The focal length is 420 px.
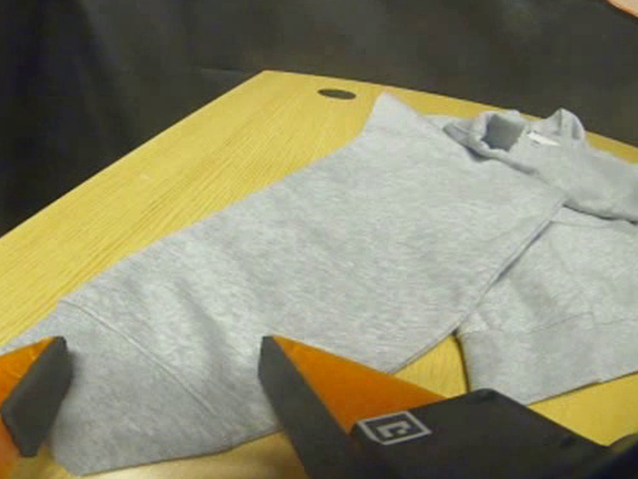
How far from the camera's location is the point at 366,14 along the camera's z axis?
64.5 centimetres

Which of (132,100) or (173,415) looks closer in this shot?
(173,415)

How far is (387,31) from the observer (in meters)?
0.663

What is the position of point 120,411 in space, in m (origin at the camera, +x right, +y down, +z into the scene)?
(-0.068, 0.077, 0.131)

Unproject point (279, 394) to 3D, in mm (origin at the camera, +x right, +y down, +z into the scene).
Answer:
(-10, 63, 139)

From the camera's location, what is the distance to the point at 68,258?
0.208 metres

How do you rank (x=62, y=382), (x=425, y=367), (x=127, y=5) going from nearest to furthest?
(x=62, y=382), (x=425, y=367), (x=127, y=5)

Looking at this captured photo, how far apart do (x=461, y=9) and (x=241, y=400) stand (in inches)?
29.79

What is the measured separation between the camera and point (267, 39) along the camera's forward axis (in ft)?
2.169

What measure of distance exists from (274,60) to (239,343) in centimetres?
66.5

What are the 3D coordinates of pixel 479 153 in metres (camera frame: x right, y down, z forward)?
(0.165, -0.087, 0.379)

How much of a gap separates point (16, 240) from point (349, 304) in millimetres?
210

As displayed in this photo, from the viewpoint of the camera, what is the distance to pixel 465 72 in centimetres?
67.5

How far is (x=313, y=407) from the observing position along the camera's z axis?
0.370ft

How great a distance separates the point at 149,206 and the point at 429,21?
2.122 feet

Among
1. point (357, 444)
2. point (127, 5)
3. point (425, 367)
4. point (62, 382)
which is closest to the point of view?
point (357, 444)

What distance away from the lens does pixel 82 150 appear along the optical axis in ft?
2.263

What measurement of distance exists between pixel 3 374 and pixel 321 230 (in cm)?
20.2

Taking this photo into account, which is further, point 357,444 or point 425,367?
point 425,367

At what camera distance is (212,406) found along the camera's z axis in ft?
0.477

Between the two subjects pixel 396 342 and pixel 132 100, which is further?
pixel 132 100

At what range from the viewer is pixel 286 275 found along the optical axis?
0.730 feet

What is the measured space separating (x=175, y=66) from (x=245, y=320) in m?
0.667
